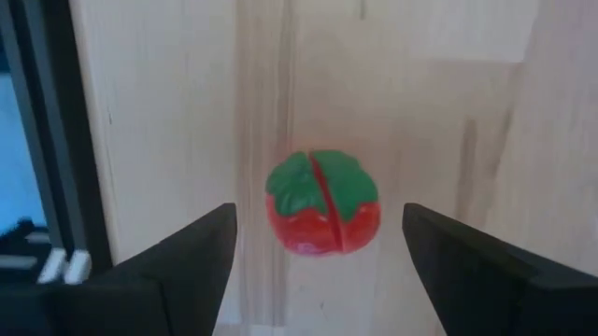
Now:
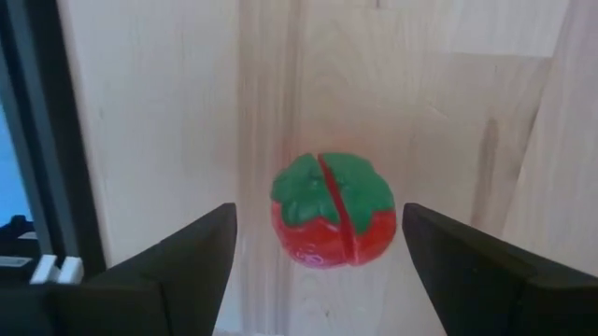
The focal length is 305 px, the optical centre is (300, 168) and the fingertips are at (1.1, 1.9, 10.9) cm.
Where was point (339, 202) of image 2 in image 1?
[327, 193]
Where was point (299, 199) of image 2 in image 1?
[291, 191]
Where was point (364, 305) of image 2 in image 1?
[357, 294]
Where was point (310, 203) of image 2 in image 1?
[301, 195]
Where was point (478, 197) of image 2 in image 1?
[461, 193]
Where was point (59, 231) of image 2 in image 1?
[69, 228]
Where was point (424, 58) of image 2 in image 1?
[406, 63]
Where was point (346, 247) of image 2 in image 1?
[334, 236]
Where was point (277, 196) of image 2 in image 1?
[271, 189]
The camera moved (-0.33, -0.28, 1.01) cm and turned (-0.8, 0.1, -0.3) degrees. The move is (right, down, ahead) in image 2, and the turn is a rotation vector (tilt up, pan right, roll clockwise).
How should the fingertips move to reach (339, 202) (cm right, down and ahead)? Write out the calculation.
Match in image 1: (327, 193)
Lens distortion: small
Corrected for the turn = (327, 193) rotated by (0.8, -0.1, 0.3) degrees = (326, 189)
Shift in x = 326 - 339 = -13 px
Pixels from centre = 326 - 300 = 26 px
Depth = (focal length * move right - pixels from centre * move ahead) / shift = (305 * (-0.33) - 26 * 1.01) / (-13) = (-100.65 - 26.26) / (-13) = -126.91 / (-13) = 9.8 cm
Right of the camera = (x - centre x) * depth / focal length = (339 - 300) * 9.8 / 305 = 1.3 cm
Down from the camera = (y - centre y) * depth / focal length = (202 - 168) * 9.8 / 305 = 1.1 cm
Offset = (right, down, depth) - fingertips = (1.3, 1.1, 9.8) - (1.1, 1.9, 10.9) = (0.2, -0.8, -1.1) cm
Between the fingers? maybe
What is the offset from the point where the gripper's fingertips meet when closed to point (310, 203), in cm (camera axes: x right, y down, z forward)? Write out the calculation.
Match in image 1: (301, 195)
Lens distortion: small
Corrected for the turn = (301, 195) rotated by (0.8, -0.1, 0.3) degrees = (300, 191)
Shift in y = 191 - 203 = -12 px
Pixels from centre = 191 - 168 = 23 px
Depth = (focal length * move down - pixels from centre * move ahead) / shift = (305 * (-0.28) - 23 * 1.01) / (-12) = (-85.4 - 23.23) / (-12) = -108.63 / (-12) = 9.1 cm
Right of the camera = (x - centre x) * depth / focal length = (310 - 300) * 9.1 / 305 = 0.3 cm
Down from the camera = (y - centre y) * depth / focal length = (203 - 168) * 9.1 / 305 = 1.0 cm
Offset = (right, down, depth) - fingertips = (0.3, 1.0, 9.1) - (1.1, 1.9, 10.9) = (-0.8, -0.9, -1.8) cm
Between the fingers? maybe
